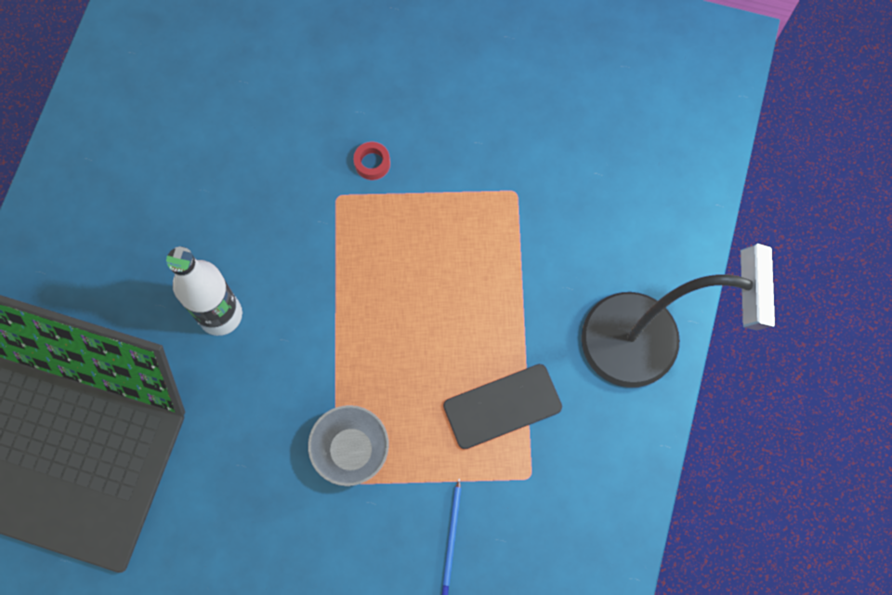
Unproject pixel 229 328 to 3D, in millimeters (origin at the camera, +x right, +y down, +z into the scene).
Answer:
(-288, 41, 1435)

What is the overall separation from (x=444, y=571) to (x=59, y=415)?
538 mm

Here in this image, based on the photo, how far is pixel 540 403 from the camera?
1414 millimetres

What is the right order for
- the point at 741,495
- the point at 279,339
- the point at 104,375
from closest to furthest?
the point at 104,375, the point at 279,339, the point at 741,495

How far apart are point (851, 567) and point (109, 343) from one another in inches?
59.51

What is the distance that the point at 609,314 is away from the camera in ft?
4.721

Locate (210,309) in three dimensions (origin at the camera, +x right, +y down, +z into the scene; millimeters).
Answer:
(-292, 14, 1336)

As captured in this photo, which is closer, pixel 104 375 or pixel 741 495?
pixel 104 375

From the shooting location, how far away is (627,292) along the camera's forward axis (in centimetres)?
145.2

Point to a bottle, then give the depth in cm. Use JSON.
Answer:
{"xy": [203, 292], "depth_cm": 129.9}

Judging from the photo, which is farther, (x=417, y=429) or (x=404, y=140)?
(x=404, y=140)

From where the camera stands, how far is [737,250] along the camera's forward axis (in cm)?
227.1

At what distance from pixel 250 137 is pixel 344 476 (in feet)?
1.648

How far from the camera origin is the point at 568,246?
148.5cm

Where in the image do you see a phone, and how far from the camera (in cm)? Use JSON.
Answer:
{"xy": [502, 406], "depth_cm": 141.2}

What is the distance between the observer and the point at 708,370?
7.208ft

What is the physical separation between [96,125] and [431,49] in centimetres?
49.2

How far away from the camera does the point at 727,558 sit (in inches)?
82.33

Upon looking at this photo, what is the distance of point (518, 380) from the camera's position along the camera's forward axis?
4.667 feet
